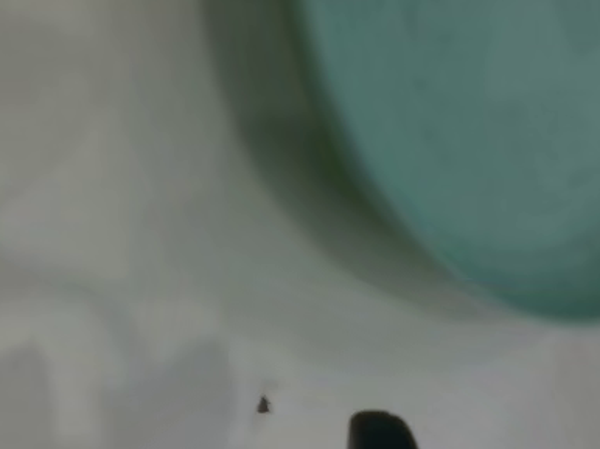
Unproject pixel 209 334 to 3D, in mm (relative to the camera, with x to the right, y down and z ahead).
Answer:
(-25, 31, 265)

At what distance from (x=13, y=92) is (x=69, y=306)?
0.189ft

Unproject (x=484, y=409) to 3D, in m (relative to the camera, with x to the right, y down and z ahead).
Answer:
(0.059, 0.060, 0.310)

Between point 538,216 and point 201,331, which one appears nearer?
point 201,331

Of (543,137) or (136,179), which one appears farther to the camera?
(543,137)

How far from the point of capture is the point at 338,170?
29.2 cm

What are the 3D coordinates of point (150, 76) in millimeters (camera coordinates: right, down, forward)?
(-42, -41, 264)

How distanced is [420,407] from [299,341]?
0.05 metres

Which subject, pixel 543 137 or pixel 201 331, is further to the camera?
pixel 543 137

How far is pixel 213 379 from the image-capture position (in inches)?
10.40

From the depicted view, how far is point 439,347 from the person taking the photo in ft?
1.00

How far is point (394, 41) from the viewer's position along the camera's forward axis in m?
0.29

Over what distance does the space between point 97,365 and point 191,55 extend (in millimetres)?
91

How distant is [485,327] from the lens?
314 mm

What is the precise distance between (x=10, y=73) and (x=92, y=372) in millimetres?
81

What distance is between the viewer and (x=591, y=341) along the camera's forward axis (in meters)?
0.34

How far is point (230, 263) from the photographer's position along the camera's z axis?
271 mm

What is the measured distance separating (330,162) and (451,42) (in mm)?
56

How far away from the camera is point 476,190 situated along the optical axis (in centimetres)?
30.8

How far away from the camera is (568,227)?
1.066 feet

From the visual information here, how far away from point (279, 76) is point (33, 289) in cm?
9.7
